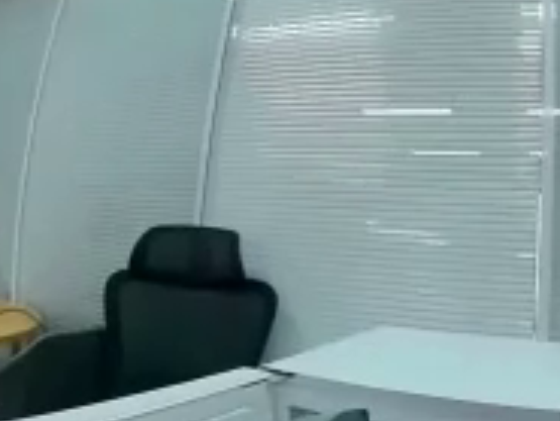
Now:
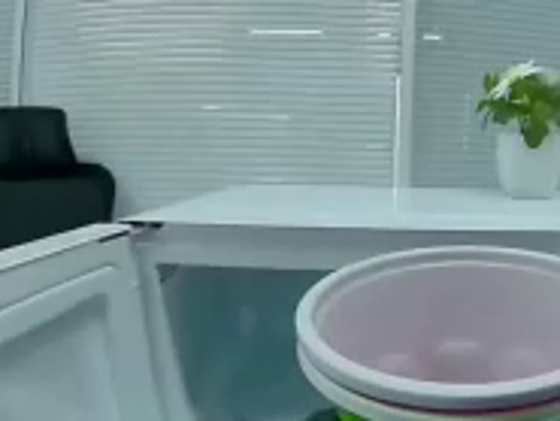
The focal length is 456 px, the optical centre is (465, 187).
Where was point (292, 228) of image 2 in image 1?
[403, 392]
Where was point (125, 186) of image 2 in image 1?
[287, 302]
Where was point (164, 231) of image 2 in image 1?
[297, 380]
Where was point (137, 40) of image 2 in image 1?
[305, 166]
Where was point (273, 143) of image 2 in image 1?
[422, 265]
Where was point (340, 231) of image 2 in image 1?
[445, 395]
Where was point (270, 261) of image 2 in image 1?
[384, 419]
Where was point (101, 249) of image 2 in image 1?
[242, 393]
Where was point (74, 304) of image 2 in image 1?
out of view
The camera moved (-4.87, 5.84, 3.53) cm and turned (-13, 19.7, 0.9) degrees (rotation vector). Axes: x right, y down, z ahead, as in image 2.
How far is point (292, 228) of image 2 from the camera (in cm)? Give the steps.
In image 1: (403, 392)
Lens distortion: too large to triangulate
Depth: about 32.4 cm
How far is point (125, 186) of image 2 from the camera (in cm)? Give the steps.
In image 1: (287, 302)
Lens distortion: too large to triangulate
Depth: about 109.0 cm
